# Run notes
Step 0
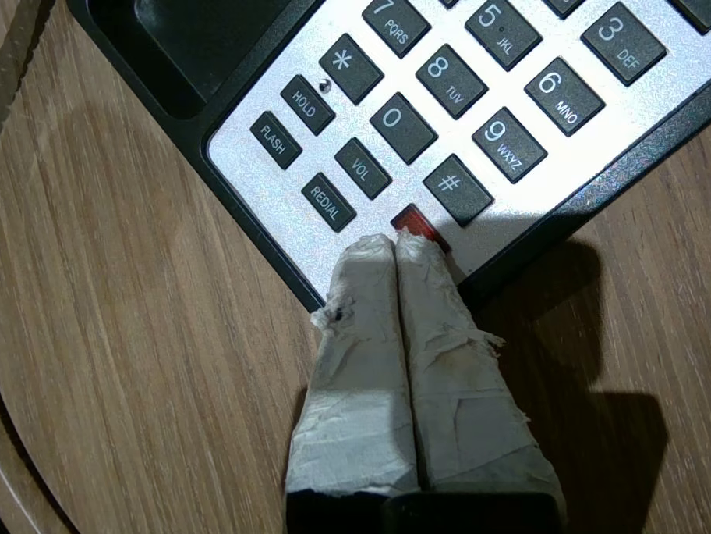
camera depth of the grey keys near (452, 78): 118 mm
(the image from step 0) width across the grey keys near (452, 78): 10 mm
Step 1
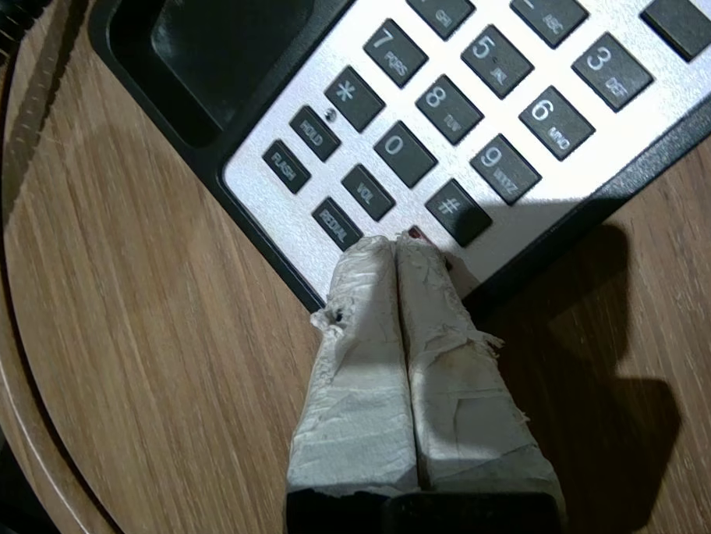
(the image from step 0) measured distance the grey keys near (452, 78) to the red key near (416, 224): 35 mm
